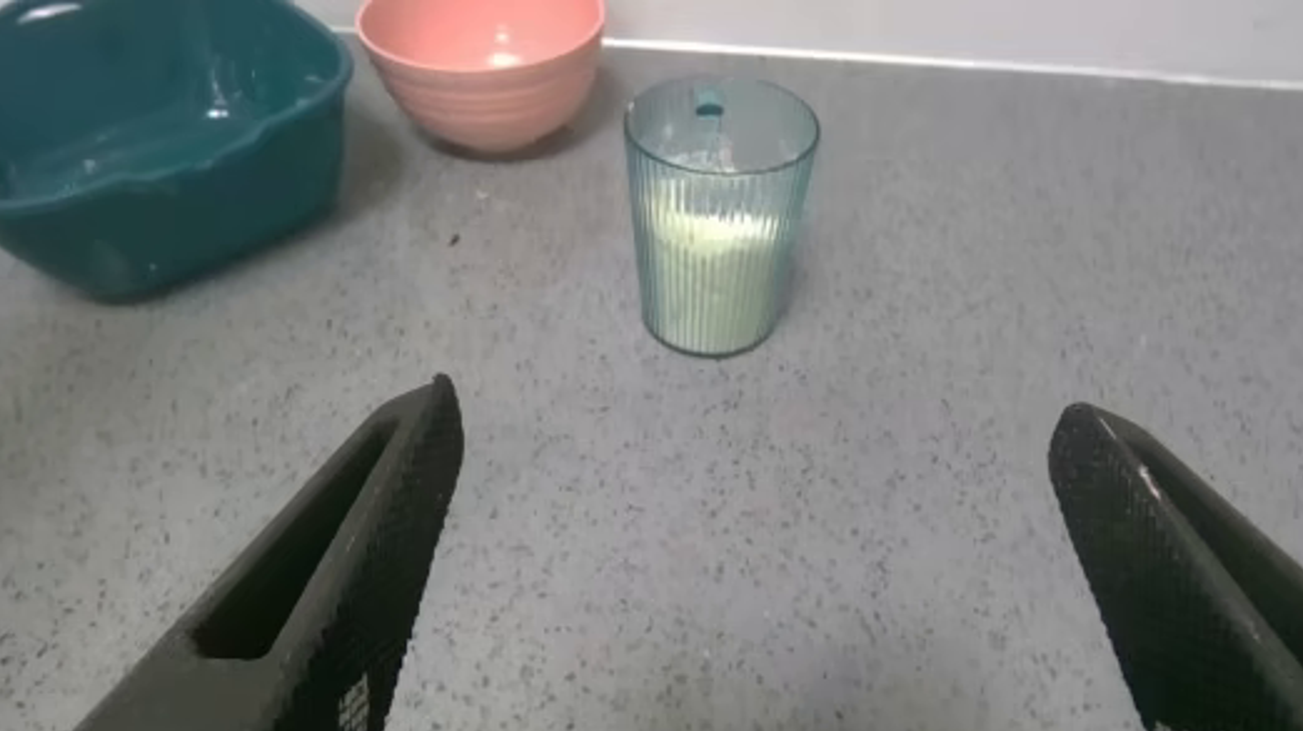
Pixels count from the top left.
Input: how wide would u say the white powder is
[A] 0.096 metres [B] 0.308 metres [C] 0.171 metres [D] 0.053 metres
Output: D
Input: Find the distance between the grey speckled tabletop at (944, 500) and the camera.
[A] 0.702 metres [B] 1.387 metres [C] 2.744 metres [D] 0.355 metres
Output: D
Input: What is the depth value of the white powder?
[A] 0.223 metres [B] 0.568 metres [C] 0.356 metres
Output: C
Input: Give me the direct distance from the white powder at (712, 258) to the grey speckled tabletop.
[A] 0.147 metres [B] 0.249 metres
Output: A
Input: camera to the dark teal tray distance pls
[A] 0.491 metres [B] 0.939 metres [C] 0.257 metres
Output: A
